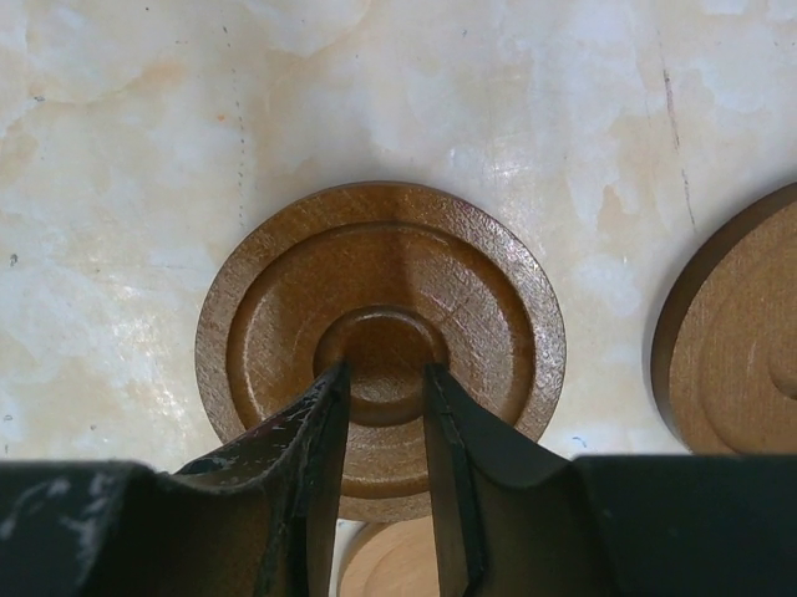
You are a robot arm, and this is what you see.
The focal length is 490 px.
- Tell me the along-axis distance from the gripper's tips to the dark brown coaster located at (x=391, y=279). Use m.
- Around 0.016 metres.
